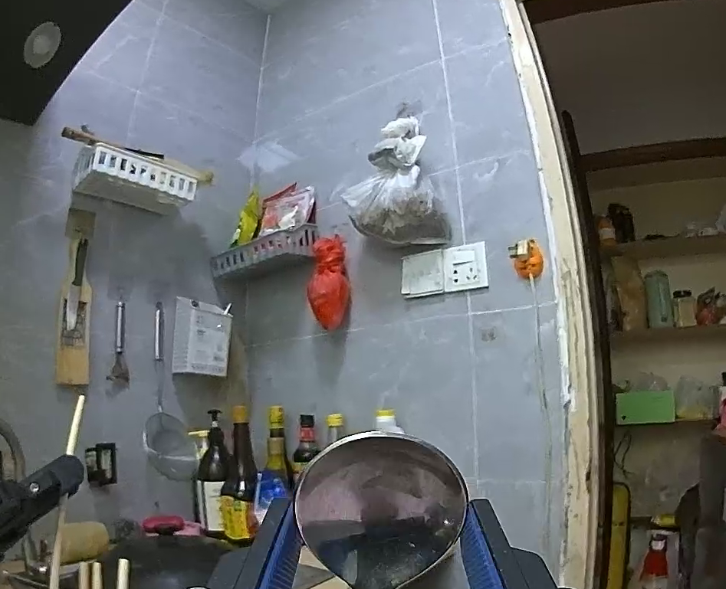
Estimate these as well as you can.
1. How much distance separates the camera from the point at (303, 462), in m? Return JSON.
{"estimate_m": 0.900}
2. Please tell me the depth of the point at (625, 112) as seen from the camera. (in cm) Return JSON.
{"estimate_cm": 182.0}
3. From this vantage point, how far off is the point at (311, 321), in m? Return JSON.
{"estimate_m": 1.041}
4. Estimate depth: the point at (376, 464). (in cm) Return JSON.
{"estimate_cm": 10.4}
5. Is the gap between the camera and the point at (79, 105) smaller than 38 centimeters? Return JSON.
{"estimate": false}
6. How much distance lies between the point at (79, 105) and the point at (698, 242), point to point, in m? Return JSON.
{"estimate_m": 2.191}
